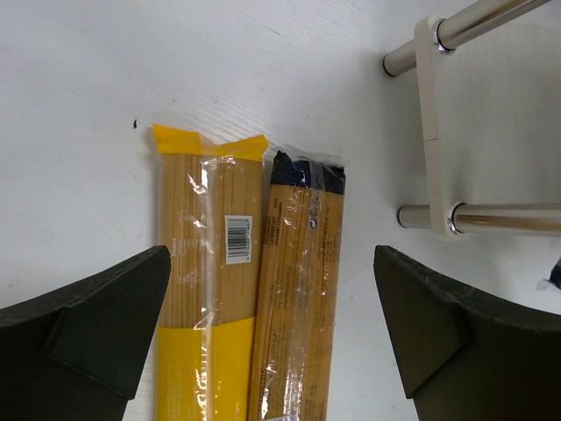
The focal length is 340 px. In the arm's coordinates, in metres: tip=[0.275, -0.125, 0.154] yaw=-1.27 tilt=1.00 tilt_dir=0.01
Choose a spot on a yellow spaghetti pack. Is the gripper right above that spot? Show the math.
Yellow spaghetti pack: pixel (206, 307)
Going straight down, the gripper lands at: (212, 244)
Gap right in the picture ≈ -0.005 m
Gap up in the picture ≈ -0.047 m
Picture right, in the arm's axes = (cos(yaw), sin(yaw)) = (cos(-1.27), sin(-1.27)) = (0.296, -0.955)
Picture up, in the arm's axes = (-sin(yaw), cos(yaw)) = (0.955, 0.296)
Move = gap right × picture right + gap up × picture up = -0.005 × (0.296, -0.955) + (-0.047) × (0.955, 0.296) = (-0.046, -0.009) m
Target = tip + move = (0.275, -0.125) + (-0.046, -0.009) = (0.229, -0.134) m
Length of the move = √((-0.046)² + (-0.009)²) = 0.047 m
Lined up (within 0.02 m)? 0.047 ≥ 0.02, so no
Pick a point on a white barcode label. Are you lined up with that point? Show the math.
White barcode label: pixel (237, 239)
Going straight down, the gripper lands at: (212, 244)
Gap right in the picture ≈ 0.020 m
Gap up in the picture ≈ 0.003 m
Picture right, in the arm's axes = (cos(yaw), sin(yaw)) = (cos(-1.27), sin(-1.27)) = (0.296, -0.955)
Picture up, in the arm's axes = (-sin(yaw), cos(yaw)) = (0.955, 0.296)
Move = gap right × picture right + gap up × picture up = 0.020 × (0.296, -0.955) + 0.003 × (0.955, 0.296) = (0.009, -0.018) m
Target = tip + move = (0.275, -0.125) + (0.009, -0.018) = (0.284, -0.143) m
Length of the move = √(0.009² + (-0.018)²) = 0.02012 m
Lined up (within 0.02 m)? 0.02012 ≥ 0.02, so no
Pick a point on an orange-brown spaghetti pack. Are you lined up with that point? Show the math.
Orange-brown spaghetti pack: pixel (298, 298)
Going straight down, the gripper lands at: (212, 244)
Gap right in the picture ≈ 0.071 m
Gap up in the picture ≈ -0.046 m
Picture right, in the arm's axes = (cos(yaw), sin(yaw)) = (cos(-1.27), sin(-1.27)) = (0.296, -0.955)
Picture up, in the arm's axes = (-sin(yaw), cos(yaw)) = (0.955, 0.296)
Move = gap right × picture right + gap up × picture up = 0.071 × (0.296, -0.955) + (-0.046) × (0.955, 0.296) = (-0.023, -0.081) m
Target = tip + move = (0.275, -0.125) + (-0.023, -0.081) = (0.252, -0.206) m
Length of the move = √((-0.023)² + (-0.081)²) = 0.084 m
Lined up (within 0.02 m)? 0.084 ≥ 0.02, so no
